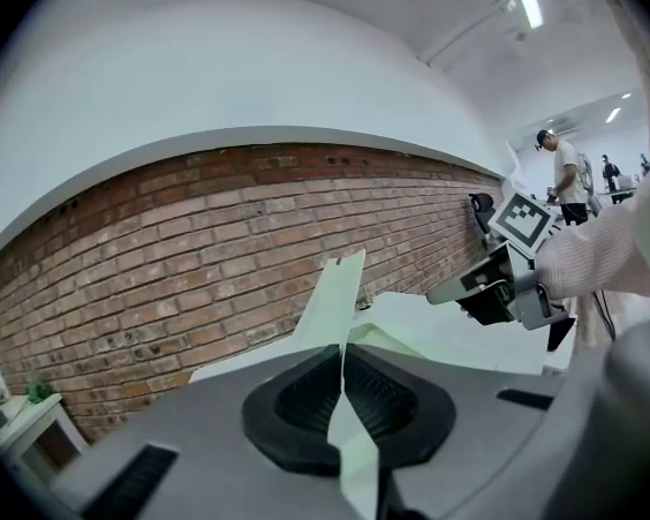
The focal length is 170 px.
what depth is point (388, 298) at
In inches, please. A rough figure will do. 26
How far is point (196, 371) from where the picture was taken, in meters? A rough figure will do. 0.43
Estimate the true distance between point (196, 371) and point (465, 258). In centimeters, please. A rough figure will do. 164
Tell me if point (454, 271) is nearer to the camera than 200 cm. yep
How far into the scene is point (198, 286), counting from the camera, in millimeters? 484
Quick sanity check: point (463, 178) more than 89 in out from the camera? nope
